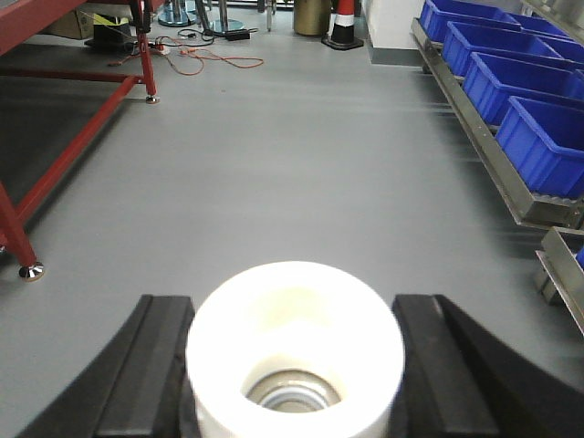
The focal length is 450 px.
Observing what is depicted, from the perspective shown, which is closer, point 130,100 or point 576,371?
point 576,371

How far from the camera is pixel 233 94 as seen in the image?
260.7 cm

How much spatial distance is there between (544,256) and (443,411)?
4.686ft

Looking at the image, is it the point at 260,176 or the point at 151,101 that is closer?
the point at 260,176

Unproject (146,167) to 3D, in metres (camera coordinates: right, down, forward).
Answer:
(-0.651, -0.163, 2.021)

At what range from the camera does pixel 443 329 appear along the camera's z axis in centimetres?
10.6

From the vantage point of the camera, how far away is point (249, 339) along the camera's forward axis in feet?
0.359

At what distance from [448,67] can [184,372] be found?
2.291 metres

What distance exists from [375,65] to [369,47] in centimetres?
20.5

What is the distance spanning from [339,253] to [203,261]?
1.616ft

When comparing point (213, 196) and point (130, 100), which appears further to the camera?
point (130, 100)

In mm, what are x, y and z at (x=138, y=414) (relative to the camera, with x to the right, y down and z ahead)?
(-27, 38, 81)

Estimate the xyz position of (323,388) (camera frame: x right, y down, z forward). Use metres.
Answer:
(0.008, 0.045, 0.111)

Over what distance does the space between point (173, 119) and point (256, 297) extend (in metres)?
2.372

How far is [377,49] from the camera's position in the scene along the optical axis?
2.979 m

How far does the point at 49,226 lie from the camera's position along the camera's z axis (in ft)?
5.575

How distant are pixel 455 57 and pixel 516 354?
2.263m

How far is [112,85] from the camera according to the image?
263.6cm

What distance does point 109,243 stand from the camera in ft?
5.396

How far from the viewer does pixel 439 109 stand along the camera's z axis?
8.423 ft

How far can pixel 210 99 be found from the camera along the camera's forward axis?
254.6 centimetres

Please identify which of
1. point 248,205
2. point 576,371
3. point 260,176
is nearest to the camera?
point 576,371

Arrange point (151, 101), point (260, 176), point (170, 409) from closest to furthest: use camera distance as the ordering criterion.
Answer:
point (170, 409)
point (260, 176)
point (151, 101)
